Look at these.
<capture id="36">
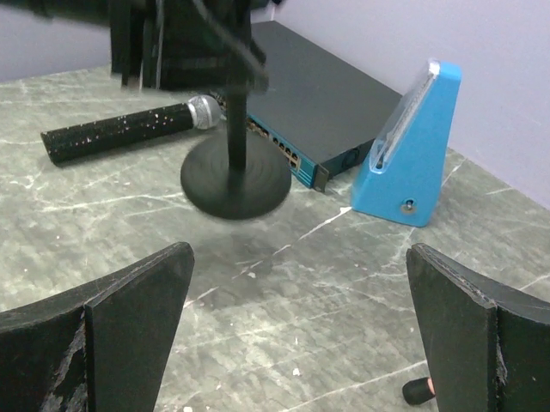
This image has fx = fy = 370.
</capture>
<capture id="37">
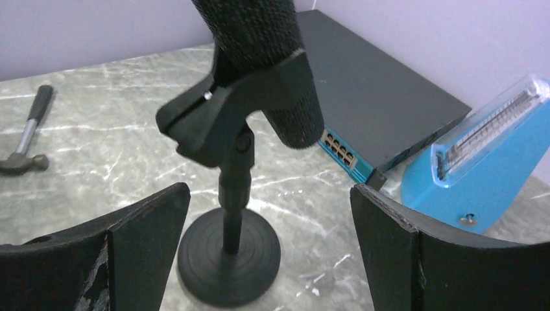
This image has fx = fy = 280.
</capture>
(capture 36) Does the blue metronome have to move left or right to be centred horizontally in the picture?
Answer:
Left.
